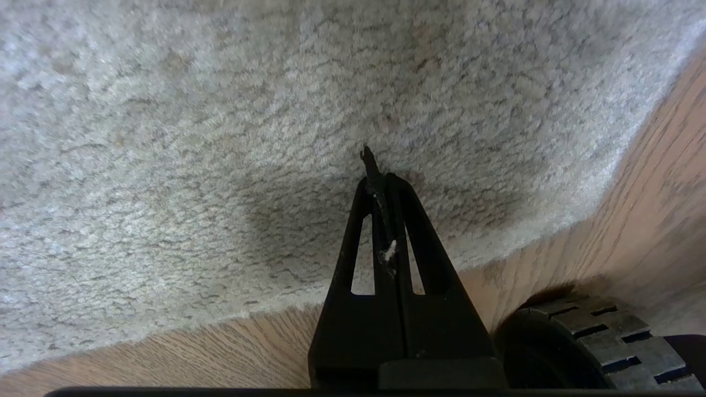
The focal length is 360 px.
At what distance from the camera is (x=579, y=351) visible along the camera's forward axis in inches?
8.74
